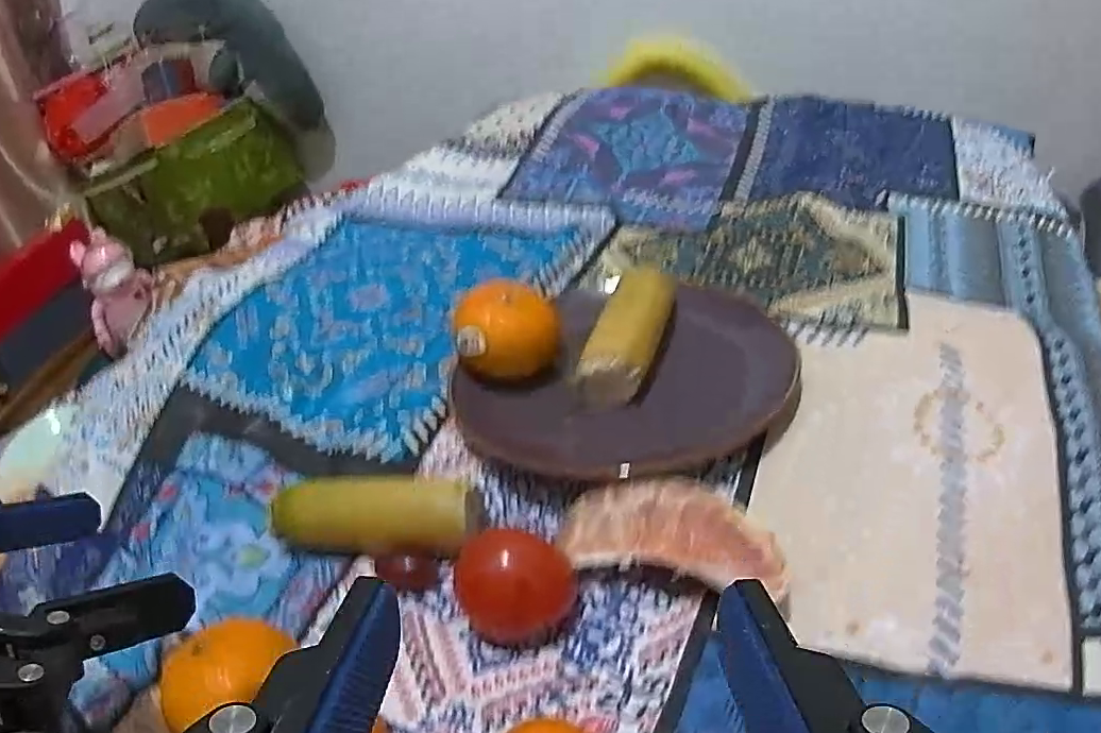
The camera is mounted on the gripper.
Prompt: Someone sharing the camera's viewpoint is told to glance toward the long yellow-green fruit at pixel column 377, row 514. With 12 o'clock straight ahead, should they glance nearer 9 o'clock or 3 o'clock?
Response: 9 o'clock

Prompt: In a horizontally flipped copy of this photo, which side of the pink grapefruit wedge would the small dark red fruit at pixel column 409, row 567 be on: right or left?
Response: Right

Prompt: If the wrist turned the camera away from the long yellow-green fruit at pixel column 377, row 514, would it be turning right or left?
Response: Right

Prompt: Suppose the pink grapefruit wedge is dragged straight away from the small dark red fruit at pixel column 409, row 567. Which way does it move in the camera's view, left or right?
Response: Right

